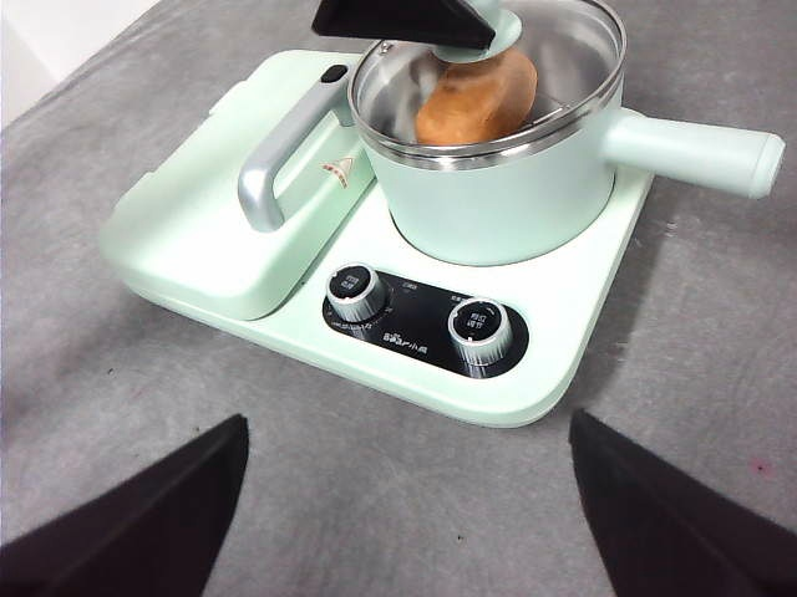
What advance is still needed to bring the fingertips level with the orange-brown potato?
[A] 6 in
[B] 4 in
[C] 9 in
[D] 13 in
C
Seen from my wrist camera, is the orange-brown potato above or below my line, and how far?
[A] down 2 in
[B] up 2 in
B
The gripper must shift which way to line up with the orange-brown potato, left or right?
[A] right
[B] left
A
